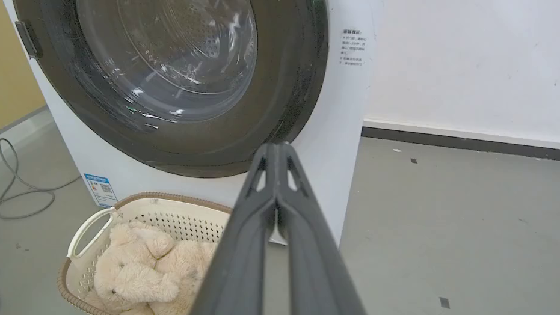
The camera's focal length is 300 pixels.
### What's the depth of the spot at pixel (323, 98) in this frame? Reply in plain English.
Around 17.1 inches.

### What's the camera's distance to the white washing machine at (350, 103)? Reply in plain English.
Roughly 16.9 inches.

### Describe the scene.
A white front-loading appliance with a large round dark-rimmed door stands on a grey floor near a pale wall. In front of it is a cream perforated basket containing a fluffy beige stuffed toy. A grey gripper reaches in from the bottom of the view, and a cable lies on the floor at the left.

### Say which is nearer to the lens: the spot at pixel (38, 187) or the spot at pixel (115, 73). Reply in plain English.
The spot at pixel (115, 73), it seems.

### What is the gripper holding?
Nothing; its fingers look closed and empty.

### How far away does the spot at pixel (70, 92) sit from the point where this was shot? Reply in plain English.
Depth: 19.9 inches.

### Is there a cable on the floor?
Yes, at the left.

